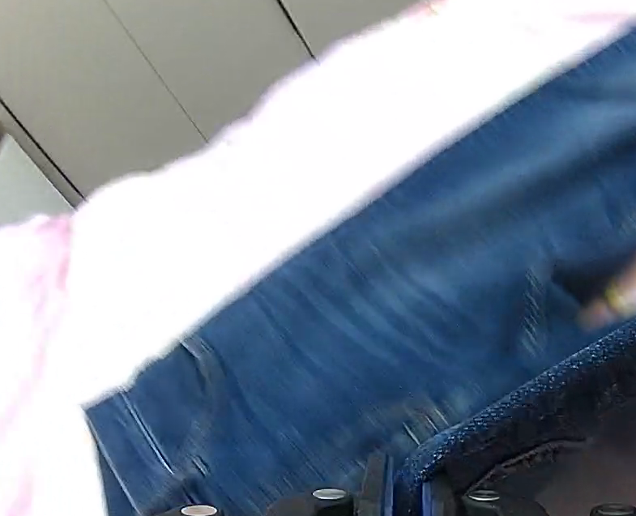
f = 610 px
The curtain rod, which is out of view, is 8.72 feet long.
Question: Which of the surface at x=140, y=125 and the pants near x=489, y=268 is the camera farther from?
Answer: surface at x=140, y=125

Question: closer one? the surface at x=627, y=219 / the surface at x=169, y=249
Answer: surface at x=627, y=219

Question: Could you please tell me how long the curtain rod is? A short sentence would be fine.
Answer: The curtain rod is 8.72 feet long.

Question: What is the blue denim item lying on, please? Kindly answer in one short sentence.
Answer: It is lying on a bright white and pale pink surface.

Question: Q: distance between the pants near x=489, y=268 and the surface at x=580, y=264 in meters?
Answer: 0.07

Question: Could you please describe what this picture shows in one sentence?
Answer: A tilted, slightly blurry close-up shows blue denim clothing on a bright white and pale pink surface, with dark gripper parts at the bottom edge and plain grey panels in the background.

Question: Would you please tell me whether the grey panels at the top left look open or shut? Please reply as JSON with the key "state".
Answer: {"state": "shut"}

